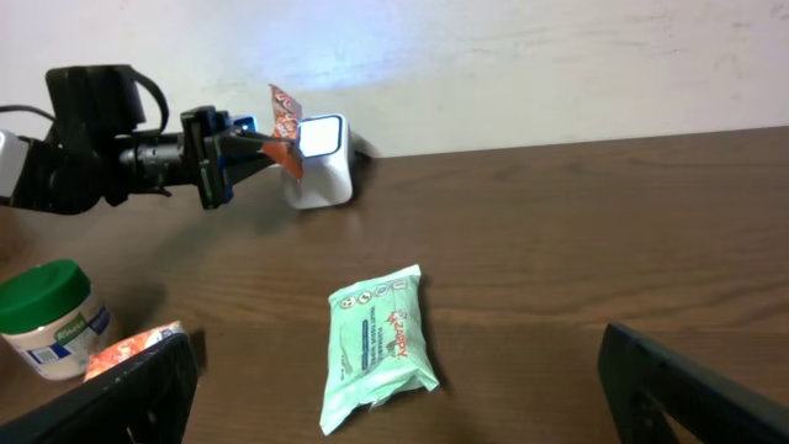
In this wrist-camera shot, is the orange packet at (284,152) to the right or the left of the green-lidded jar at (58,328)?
Right
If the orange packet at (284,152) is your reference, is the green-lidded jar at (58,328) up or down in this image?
Down
